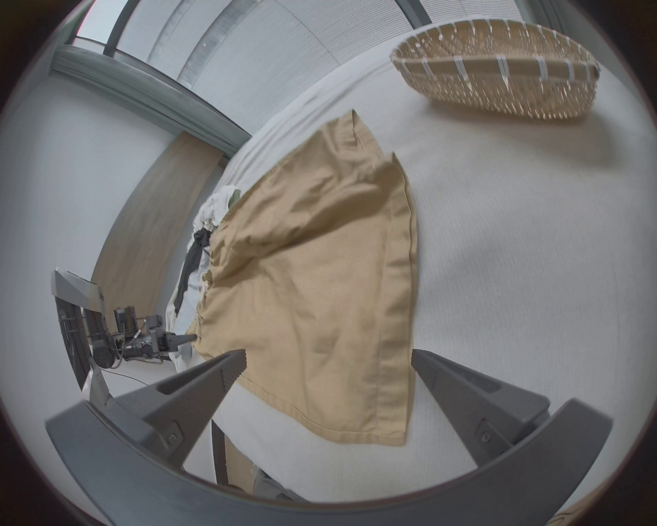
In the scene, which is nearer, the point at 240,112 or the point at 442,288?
the point at 442,288

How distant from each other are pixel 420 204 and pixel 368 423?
0.172 metres

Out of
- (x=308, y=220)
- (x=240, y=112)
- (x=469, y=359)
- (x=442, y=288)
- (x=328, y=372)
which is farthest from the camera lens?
(x=240, y=112)

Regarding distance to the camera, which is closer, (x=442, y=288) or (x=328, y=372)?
(x=442, y=288)

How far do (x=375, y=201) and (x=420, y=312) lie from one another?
105mm

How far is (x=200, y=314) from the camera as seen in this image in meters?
0.329

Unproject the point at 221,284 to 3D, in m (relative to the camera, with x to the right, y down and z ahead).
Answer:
(-0.218, 0.042, 0.331)

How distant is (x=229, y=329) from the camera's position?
27.2 centimetres

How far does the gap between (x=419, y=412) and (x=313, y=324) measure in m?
0.108

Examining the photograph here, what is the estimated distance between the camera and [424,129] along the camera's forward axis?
0.152 meters

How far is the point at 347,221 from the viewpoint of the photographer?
0.567 ft

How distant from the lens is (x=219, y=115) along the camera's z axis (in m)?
0.874

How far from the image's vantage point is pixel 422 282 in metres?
0.116

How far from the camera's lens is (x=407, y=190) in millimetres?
132

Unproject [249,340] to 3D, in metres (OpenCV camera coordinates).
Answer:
(-0.109, 0.105, 0.222)

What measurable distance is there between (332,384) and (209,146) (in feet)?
5.358

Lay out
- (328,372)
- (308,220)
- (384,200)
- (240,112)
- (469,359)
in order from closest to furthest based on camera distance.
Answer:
(469,359), (328,372), (384,200), (308,220), (240,112)

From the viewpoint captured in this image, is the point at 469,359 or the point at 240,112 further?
the point at 240,112

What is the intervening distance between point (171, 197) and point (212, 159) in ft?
1.494

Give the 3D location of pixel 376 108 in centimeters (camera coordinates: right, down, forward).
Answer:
(8.2, -25.7, 22.9)

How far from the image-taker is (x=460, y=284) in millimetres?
98

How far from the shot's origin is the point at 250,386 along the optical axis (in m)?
0.193

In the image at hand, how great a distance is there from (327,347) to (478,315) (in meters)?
0.112
